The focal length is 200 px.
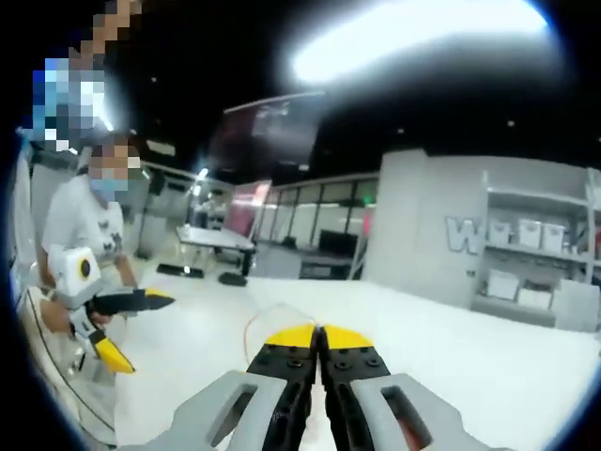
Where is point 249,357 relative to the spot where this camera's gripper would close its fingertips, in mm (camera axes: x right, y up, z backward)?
(-108, -141, -129)

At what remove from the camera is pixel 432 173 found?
3295mm

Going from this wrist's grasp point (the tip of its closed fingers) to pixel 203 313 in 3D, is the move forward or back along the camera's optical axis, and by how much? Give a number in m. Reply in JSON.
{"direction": "forward", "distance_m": 0.226}

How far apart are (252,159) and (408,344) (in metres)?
0.835

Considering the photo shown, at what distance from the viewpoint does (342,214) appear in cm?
459.3

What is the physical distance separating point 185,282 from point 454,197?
3980mm

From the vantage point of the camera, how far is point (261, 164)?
73.7 cm

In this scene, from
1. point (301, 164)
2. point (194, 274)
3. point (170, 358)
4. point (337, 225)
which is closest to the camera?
point (170, 358)

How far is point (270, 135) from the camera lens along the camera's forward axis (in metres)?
0.732

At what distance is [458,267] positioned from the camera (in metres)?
2.591

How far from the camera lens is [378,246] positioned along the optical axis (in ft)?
12.211

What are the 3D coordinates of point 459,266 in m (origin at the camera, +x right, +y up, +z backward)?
(2.462, -0.563, -2.585)

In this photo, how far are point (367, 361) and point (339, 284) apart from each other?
97.8cm

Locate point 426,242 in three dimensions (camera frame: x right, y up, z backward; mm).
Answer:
(2090, -190, -3154)

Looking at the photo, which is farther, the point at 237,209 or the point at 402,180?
the point at 402,180

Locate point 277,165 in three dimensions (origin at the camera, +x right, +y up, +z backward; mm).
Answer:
(-124, 249, -708)

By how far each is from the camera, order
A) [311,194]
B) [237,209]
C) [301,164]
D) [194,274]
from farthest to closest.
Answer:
[311,194]
[237,209]
[301,164]
[194,274]

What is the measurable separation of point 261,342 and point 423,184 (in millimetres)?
4011

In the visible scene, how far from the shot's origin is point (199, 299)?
1.359ft

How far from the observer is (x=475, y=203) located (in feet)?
8.729

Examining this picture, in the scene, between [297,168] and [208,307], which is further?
[297,168]

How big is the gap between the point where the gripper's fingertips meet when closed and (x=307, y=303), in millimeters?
500

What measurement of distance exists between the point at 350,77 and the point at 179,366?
311.1 centimetres

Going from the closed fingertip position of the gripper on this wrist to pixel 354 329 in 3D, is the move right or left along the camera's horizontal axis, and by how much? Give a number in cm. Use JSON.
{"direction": "right", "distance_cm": 9.8}

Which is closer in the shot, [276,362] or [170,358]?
[276,362]

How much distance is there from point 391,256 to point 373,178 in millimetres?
1839

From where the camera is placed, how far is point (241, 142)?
2.585ft
